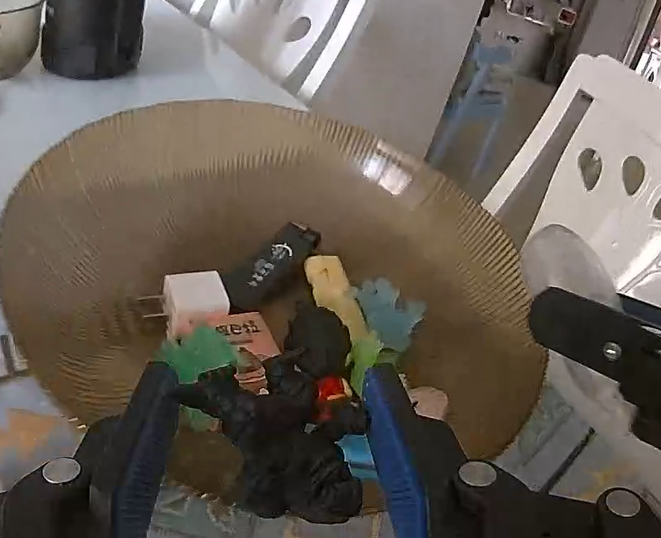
How far into the scene is pixel <511, 204>, counting from the camera in inches? 26.2 inches.
How far into the scene is pixel <178, 95>, counting from the camera in inches? 18.5 inches.
How far into the scene is pixel <380, 102>, counting from the camera in inches? 57.9 inches.
How far into the scene is pixel <302, 340>, counting from the camera in inches? 9.8 inches.
